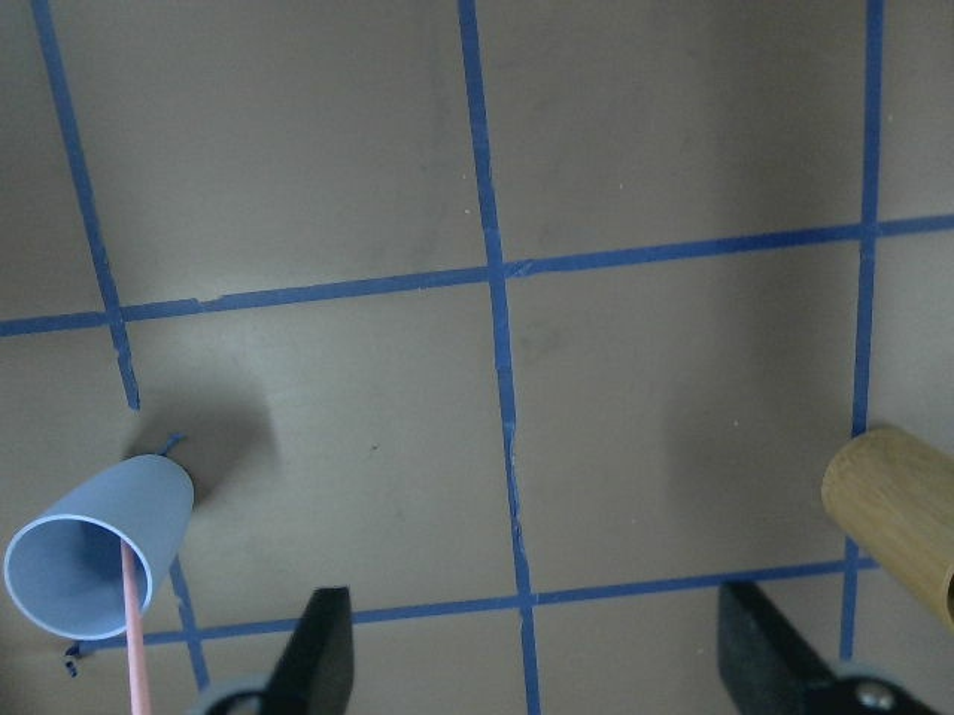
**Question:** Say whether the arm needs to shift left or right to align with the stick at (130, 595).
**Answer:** Left

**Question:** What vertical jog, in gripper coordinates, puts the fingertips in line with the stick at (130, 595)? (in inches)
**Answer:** 3.8 inches down

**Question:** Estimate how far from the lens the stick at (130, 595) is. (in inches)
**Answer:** Approximately 15.0 inches

